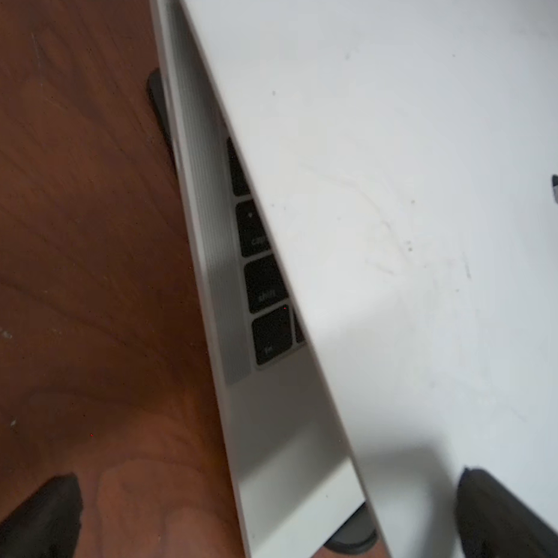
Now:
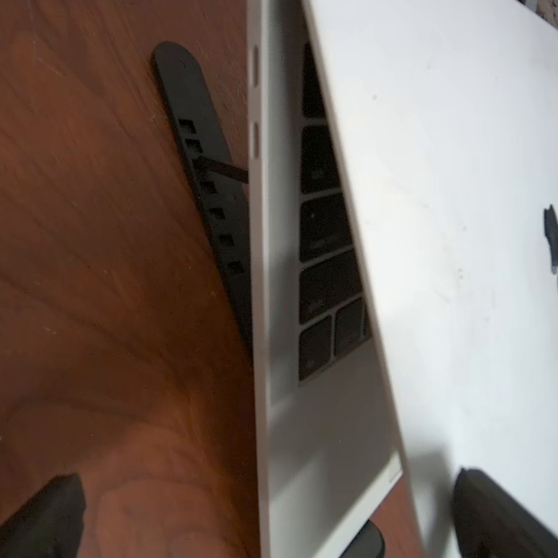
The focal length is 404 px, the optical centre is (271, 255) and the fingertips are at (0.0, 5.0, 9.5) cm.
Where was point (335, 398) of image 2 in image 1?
[304, 380]
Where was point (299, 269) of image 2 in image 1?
[242, 263]
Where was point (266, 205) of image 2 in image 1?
[200, 209]
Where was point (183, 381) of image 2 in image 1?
[178, 372]
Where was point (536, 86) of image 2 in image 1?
[533, 55]
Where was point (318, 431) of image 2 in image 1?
[292, 412]
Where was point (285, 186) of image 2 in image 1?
[218, 191]
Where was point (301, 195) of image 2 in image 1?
[234, 197]
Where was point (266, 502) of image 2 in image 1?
[237, 484]
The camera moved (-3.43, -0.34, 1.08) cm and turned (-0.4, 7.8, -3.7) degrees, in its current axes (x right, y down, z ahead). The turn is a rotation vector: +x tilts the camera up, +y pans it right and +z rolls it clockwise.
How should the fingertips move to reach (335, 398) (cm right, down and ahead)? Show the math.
Match in image 1: (304, 380)
Lens distortion: small
Corrected for the turn = (304, 380) rotated by (0.4, -7.8, 3.7) degrees = (241, 377)
Disparity in x = 241 - 335 = -94 px
Pixels from centre = 241 - 271 = -30 px
Depth = (focal length × move right - pixels from centre × move ahead) / disparity = (404 × (-3.43) - (-30) × 1.08) / (-94) = (-1385.72 - (-32.4)) / (-94) = -1353.32 / (-94) = 14.4 cm
Right of the camera ≈ 2.3 cm
Down from the camera ≈ 4.8 cm
Offset = (right, down, depth) - fingertips = (2.3, 4.8, 14.4) - (0.0, 5.0, 9.5) = (2.3, -0.2, 4.9) cm
Between the fingers? no
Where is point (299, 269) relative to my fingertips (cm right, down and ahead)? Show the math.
Match in image 1: (242, 263)
Lens distortion: small
Corrected for the turn = (242, 263) rotated by (0.4, -7.8, 3.7) degrees = (185, 257)
Disparity in x = 185 - 299 = -114 px
Pixels from centre = 185 - 271 = -86 px
Depth = (focal length × move right - pixels from centre × move ahead) / disparity = (404 × (-3.43) - (-86) × 1.08) / (-114) = (-1385.72 - (-92.88)) / (-114) = -1292.84 / (-114) = 11.3 cm
Right of the camera = (x - centre x) × depth / focal length = (299 - 271) × 11.3 / 404 = 0.8 cm
Down from the camera = (y - centre y) × depth / focal length = (269 - 255) × 11.3 / 404 = 0.4 cm
Offset = (right, down, depth) - fingertips = (0.8, 0.4, 11.3) - (0.0, 5.0, 9.5) = (0.8, -4.6, 1.8) cm
Between the fingers? no
